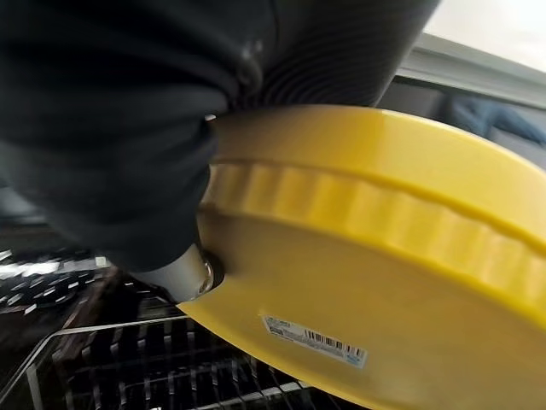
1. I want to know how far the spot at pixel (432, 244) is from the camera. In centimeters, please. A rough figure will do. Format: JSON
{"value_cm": 7}
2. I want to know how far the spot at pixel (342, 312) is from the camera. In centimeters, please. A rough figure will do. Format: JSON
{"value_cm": 12}
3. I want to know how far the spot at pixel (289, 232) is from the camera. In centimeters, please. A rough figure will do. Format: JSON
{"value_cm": 9}
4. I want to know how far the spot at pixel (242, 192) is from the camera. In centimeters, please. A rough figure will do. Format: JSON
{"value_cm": 8}
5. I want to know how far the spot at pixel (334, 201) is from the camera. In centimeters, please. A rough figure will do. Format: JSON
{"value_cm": 8}
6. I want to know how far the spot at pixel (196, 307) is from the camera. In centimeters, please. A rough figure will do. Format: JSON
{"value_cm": 16}
